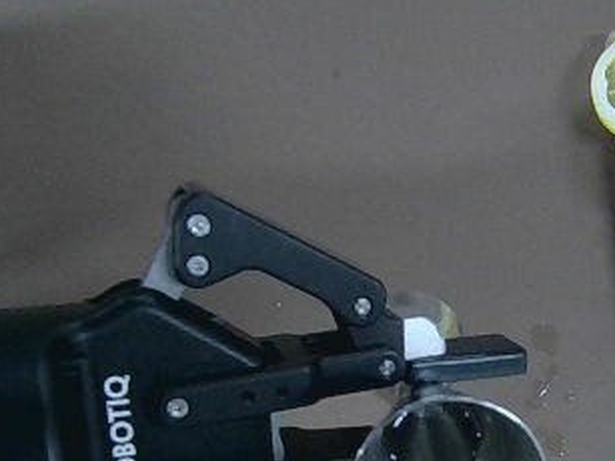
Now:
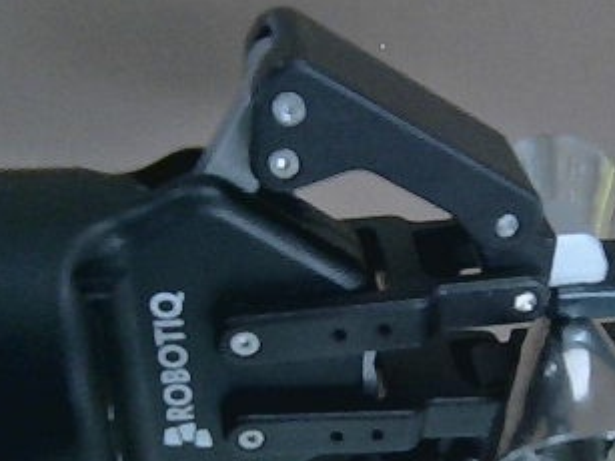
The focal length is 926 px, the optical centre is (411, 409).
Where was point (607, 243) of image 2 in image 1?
[450, 340]
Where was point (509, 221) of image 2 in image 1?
[364, 302]
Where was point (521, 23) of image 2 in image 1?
[386, 274]
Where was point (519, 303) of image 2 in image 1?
[383, 369]
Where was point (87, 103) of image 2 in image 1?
hidden
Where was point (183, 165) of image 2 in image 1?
[115, 294]
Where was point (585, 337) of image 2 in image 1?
[427, 387]
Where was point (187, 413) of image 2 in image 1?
out of view
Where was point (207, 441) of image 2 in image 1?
out of view
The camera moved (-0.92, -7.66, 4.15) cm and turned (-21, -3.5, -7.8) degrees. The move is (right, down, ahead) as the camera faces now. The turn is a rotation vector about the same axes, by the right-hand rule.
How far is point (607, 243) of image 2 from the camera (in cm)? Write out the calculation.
Same point in image 1: (450, 340)
Lens distortion: small
Corrected for the turn = (450, 340) rotated by (21, 3.5, 7.8) degrees = (549, -17)
Disparity in y = -17 - 243 = -260 px
Pixels from centre = -17 - 409 = -426 px
Depth = (focal length * move down - pixels from centre * move ahead) / disparity = (926 * (-7.66) - (-426) * 4.15) / (-260) = (-7093.16 - (-1767.9)) / (-260) = -5325.26 / (-260) = 20.5 cm
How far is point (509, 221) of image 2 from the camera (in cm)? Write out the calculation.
Same point in image 1: (364, 302)
Lens distortion: small
Corrected for the turn = (364, 302) rotated by (21, 3.5, 7.8) degrees = (461, -76)
Disparity in y = -76 - 221 = -297 px
Pixels from centre = -76 - 409 = -485 px
Depth = (focal length * move down - pixels from centre * move ahead) / disparity = (926 * (-7.66) - (-485) * 4.15) / (-297) = (-7093.16 - (-2012.75)) / (-297) = -5080.41 / (-297) = 17.1 cm
